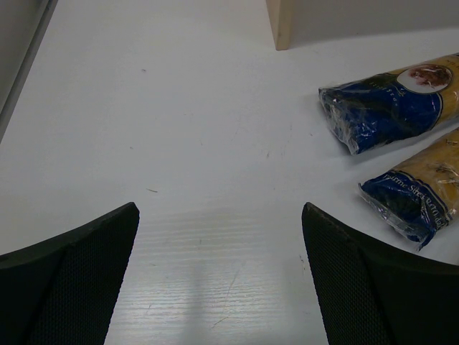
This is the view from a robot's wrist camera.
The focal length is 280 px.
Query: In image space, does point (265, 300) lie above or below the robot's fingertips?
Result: below
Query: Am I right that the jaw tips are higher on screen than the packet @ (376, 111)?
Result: no
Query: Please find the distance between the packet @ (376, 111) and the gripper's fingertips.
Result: 18.0 cm
